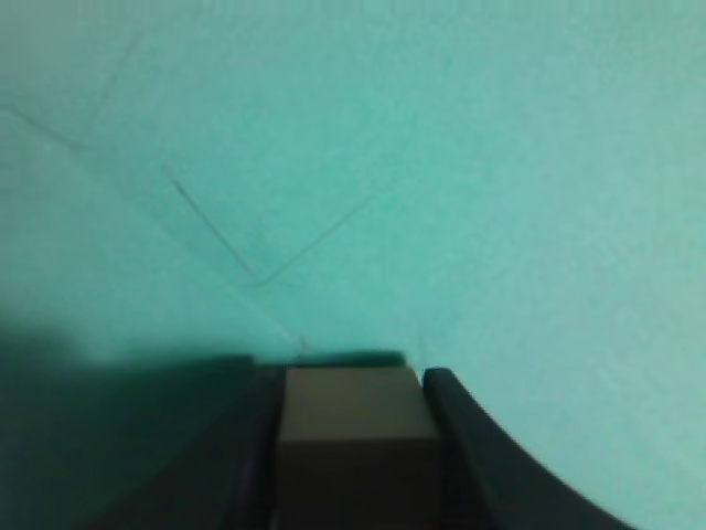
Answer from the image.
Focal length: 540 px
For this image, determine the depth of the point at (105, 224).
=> About 119 mm.
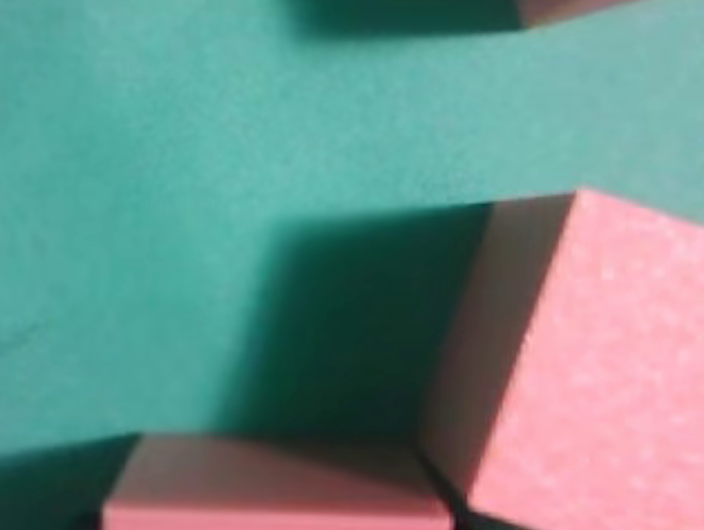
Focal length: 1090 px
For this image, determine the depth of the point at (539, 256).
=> About 102 mm.
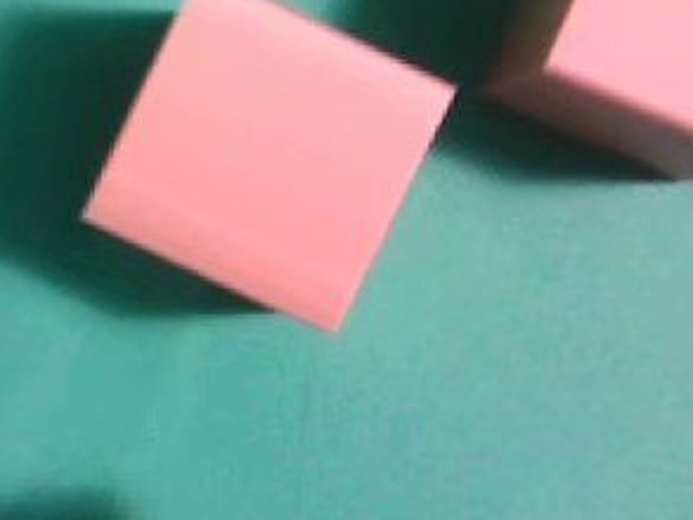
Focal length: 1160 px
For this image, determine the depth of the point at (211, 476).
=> About 154 mm.
